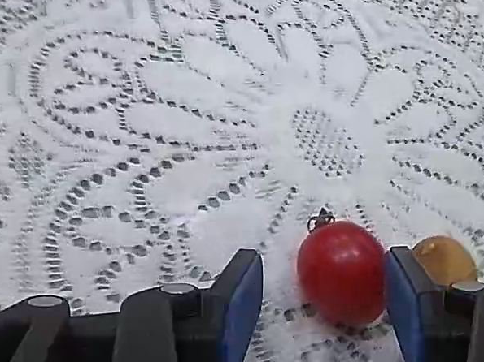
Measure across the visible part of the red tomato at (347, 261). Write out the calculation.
Actual size ≈ 2.9 cm
Endpoints: (324, 320), (362, 226)
Size in pixels = √((362 − 324)² + (320 − 226)²) = 101 px
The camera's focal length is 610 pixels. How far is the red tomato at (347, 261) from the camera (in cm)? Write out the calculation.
Depth = focal length × actual size ÷ size in pixels = 610 × 2.9 ÷ 101 = 17.5 cm
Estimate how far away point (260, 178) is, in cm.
20.8
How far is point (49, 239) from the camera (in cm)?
15.8
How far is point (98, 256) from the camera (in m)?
0.16
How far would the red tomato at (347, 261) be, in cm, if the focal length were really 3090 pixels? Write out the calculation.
Depth = focal length × actual size ÷ size in pixels = 3090 × 2.9 ÷ 101 = 88.7 cm
